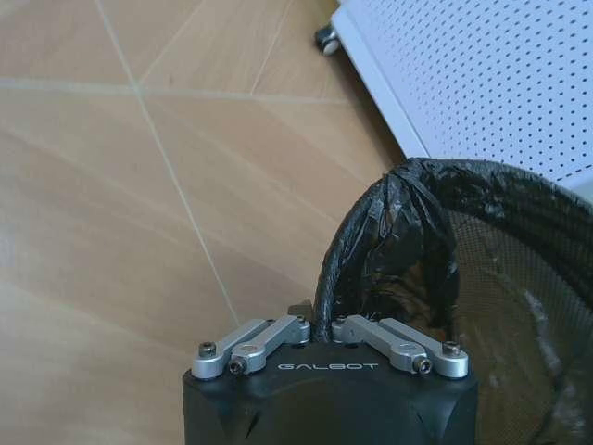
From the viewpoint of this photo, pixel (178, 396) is 37.8 cm away.
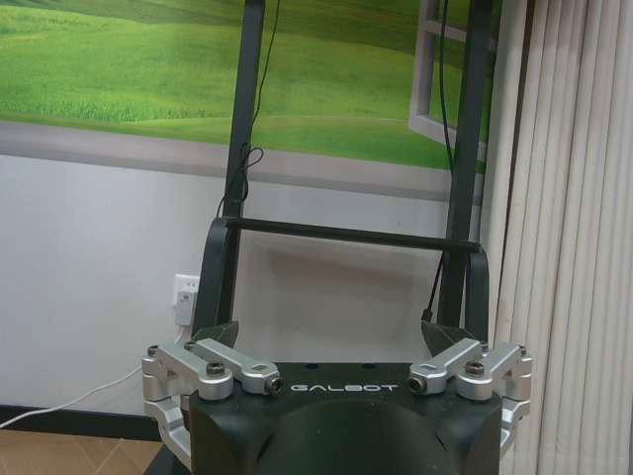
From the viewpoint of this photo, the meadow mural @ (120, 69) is 98.0 cm away.
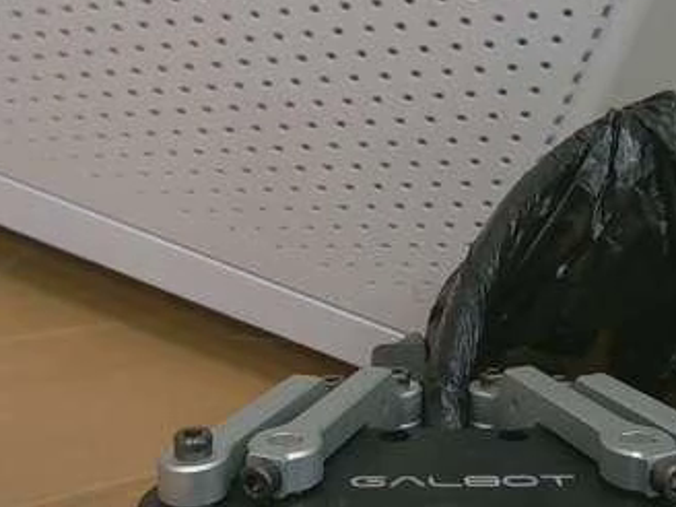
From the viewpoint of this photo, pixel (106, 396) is 58.7 cm away.
